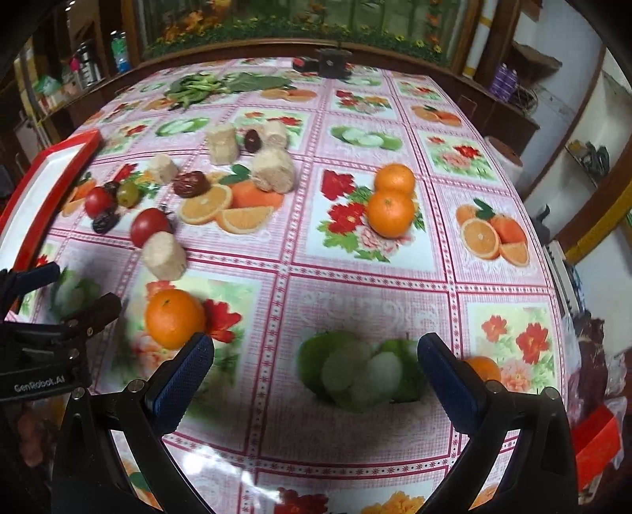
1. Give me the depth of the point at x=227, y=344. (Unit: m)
0.130 m
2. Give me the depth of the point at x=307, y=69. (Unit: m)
0.384 m
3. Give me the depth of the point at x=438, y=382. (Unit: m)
0.082 m
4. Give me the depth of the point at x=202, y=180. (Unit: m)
0.181 m
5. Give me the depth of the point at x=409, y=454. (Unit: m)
0.100 m
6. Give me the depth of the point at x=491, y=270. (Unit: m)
0.161 m
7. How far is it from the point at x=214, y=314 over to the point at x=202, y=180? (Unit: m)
0.114 m
